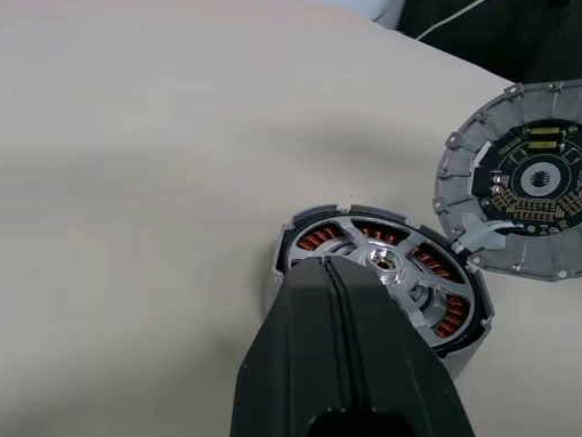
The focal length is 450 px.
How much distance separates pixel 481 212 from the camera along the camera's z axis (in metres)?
0.190

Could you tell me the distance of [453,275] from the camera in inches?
7.43

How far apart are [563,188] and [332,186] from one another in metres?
0.135

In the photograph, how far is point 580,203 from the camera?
0.166m

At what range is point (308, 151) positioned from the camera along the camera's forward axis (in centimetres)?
31.8

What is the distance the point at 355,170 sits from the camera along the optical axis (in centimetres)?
30.5

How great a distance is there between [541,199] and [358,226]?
0.239ft

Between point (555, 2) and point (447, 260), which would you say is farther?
point (555, 2)

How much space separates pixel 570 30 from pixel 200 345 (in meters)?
1.019

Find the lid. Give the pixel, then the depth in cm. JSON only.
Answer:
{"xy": [546, 183], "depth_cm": 17.4}

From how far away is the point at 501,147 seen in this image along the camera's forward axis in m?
0.184

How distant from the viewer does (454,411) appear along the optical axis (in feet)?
0.195

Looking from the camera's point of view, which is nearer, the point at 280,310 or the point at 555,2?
the point at 280,310

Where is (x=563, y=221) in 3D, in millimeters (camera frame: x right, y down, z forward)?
(102, 1, 169)

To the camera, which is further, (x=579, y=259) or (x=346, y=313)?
(x=579, y=259)

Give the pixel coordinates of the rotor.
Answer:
(384, 266)

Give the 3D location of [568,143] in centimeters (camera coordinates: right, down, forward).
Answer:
(10.4, -2.8, 17.0)

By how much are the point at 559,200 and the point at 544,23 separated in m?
0.878

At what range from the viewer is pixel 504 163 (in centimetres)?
18.4
